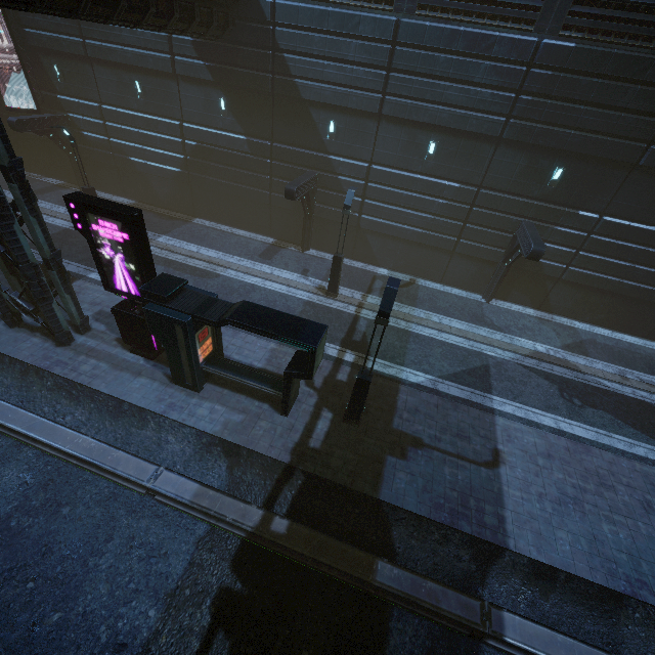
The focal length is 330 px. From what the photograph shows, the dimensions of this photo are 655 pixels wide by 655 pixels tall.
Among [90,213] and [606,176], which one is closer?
[90,213]

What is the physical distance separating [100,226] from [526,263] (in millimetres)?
20199

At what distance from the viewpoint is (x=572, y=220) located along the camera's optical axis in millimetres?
16766

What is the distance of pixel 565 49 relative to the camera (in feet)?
44.0

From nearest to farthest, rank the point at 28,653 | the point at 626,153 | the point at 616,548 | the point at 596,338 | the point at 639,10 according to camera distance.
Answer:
the point at 28,653, the point at 616,548, the point at 639,10, the point at 626,153, the point at 596,338

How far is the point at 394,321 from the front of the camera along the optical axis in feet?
56.6

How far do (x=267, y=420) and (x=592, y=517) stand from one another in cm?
1108

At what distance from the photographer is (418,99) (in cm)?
1602

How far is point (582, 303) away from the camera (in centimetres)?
1916

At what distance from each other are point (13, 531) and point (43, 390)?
4857 mm

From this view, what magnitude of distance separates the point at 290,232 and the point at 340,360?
11.6 metres

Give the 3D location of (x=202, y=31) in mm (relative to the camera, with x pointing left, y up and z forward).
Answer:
(5682, 13429, 14844)

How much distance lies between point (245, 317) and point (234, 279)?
902cm

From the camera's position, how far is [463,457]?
456 inches

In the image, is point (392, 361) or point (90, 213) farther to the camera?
point (392, 361)

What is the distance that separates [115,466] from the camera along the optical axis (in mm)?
10164

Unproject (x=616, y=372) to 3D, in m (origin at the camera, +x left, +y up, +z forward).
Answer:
(-14.57, -2.24, 16.50)

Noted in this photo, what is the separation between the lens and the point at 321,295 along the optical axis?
720 inches

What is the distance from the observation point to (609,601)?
9.13 meters

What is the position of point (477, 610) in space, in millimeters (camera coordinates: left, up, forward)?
(-3931, -7419, 8586)

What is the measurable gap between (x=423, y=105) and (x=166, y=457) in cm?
1889

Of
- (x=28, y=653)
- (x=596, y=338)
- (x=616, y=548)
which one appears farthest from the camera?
(x=596, y=338)
